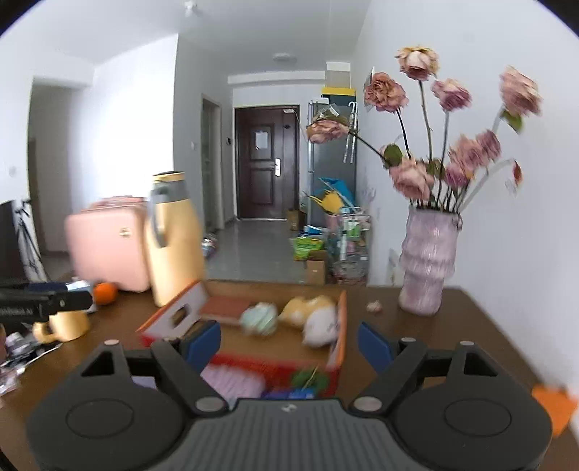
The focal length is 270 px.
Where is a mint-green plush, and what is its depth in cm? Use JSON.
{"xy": [259, 319], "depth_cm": 48.2}
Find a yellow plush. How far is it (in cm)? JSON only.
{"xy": [308, 308], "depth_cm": 50.7}
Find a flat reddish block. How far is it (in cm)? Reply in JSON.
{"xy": [226, 306], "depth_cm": 55.2}
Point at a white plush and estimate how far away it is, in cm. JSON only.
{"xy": [320, 328], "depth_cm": 44.7}
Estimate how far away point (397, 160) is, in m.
0.440
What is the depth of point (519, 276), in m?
0.436
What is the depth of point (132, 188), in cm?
265.0
